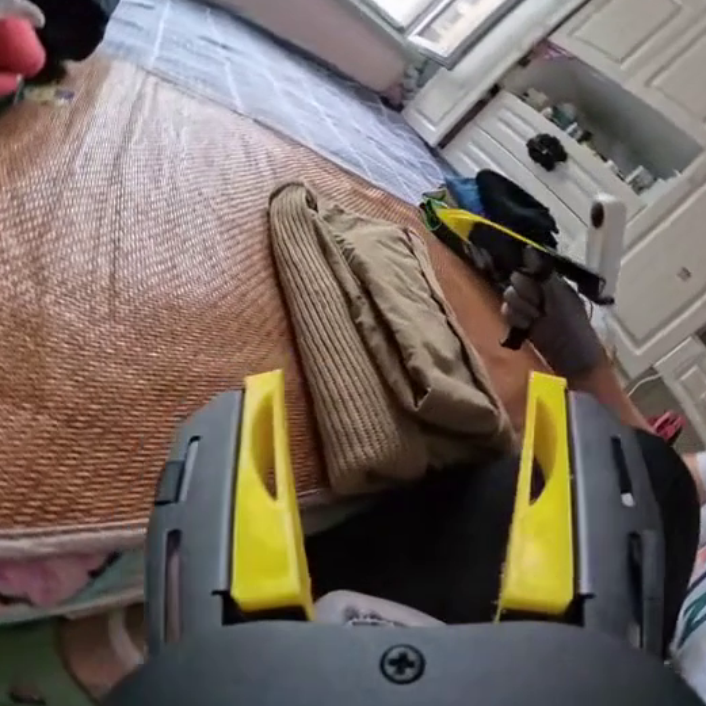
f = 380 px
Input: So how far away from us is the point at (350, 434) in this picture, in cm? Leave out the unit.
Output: 44.4
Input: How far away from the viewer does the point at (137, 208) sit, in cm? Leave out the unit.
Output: 52.3
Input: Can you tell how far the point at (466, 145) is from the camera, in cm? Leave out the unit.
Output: 317.6
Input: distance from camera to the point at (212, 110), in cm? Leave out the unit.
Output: 98.2
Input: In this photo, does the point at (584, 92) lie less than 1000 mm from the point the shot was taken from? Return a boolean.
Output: false
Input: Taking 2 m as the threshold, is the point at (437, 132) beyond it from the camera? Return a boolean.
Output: true
